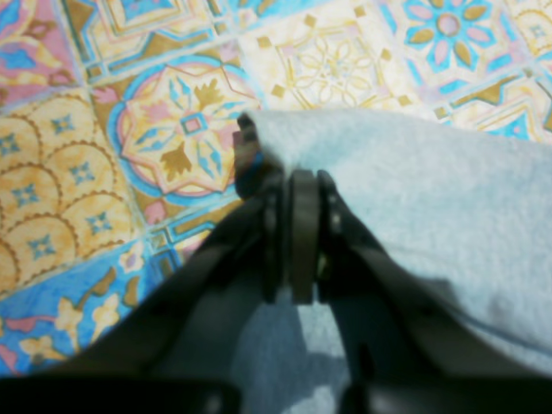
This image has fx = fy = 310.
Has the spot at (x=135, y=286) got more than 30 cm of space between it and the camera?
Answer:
no
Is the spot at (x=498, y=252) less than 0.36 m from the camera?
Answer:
yes
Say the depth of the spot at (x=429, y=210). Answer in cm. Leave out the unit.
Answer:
15.9
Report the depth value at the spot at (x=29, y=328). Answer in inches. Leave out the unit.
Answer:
6.2
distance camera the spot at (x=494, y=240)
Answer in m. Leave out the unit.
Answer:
0.159
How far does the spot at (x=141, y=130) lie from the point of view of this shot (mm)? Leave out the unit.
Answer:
177
